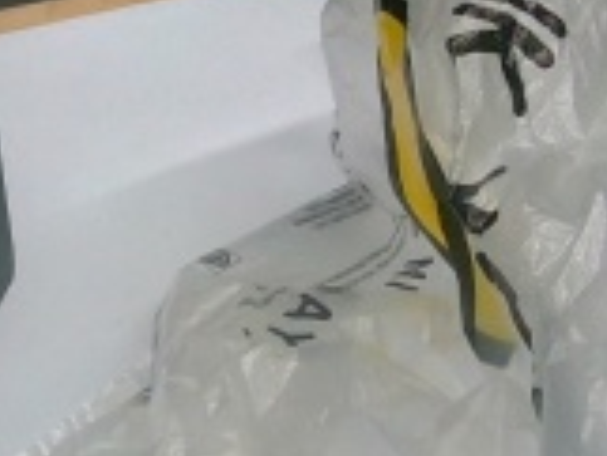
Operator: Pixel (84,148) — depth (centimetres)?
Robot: 37.4 centimetres.
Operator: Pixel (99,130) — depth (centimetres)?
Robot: 38.9 centimetres.
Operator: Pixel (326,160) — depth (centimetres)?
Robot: 41.0 centimetres.
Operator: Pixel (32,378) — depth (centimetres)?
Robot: 27.5 centimetres.
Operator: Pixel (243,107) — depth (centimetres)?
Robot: 43.3 centimetres.
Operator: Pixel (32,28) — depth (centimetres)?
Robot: 44.5 centimetres.
